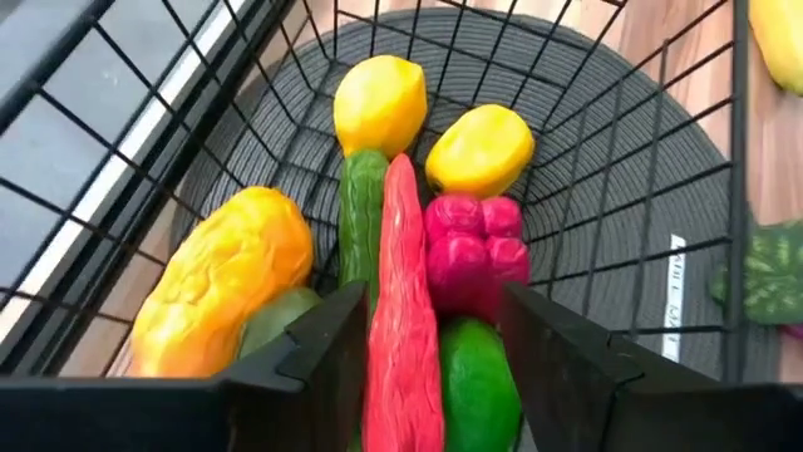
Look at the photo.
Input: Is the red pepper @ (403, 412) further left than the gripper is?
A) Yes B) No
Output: A
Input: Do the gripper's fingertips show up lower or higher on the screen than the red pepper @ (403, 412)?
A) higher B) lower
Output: A
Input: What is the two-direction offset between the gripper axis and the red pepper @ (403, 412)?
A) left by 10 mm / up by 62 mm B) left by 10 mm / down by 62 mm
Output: B
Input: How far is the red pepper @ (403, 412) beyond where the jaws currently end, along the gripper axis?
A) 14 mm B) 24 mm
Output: B
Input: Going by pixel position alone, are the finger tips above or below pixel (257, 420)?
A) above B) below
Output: A
